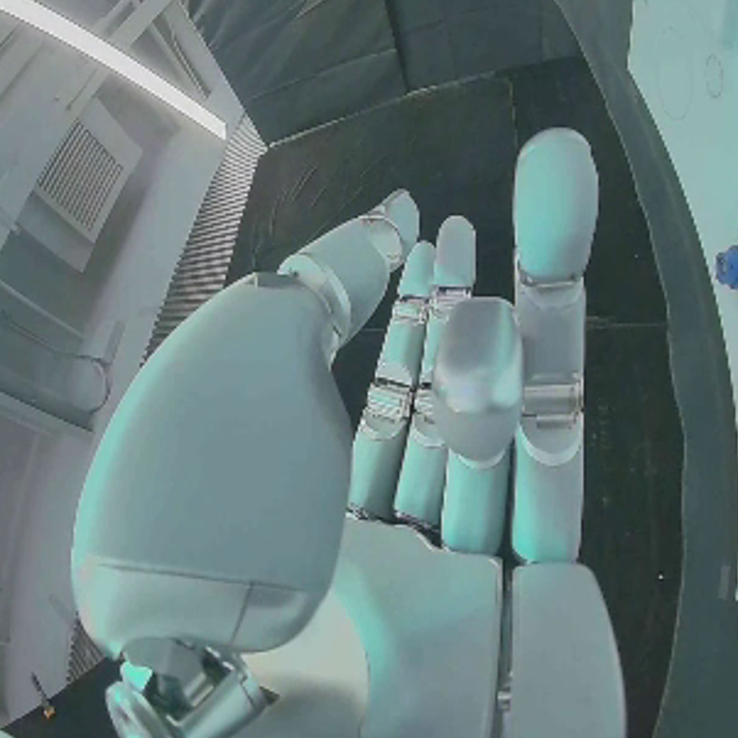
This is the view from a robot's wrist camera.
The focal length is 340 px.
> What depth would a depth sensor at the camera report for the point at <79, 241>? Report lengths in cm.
126.1
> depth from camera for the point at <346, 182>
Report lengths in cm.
103.9
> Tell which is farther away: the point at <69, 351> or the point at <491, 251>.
point at <69, 351>
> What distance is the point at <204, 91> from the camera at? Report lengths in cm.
180.6
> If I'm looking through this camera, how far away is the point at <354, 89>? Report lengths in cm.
110.0
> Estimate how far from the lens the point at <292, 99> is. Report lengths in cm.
116.3
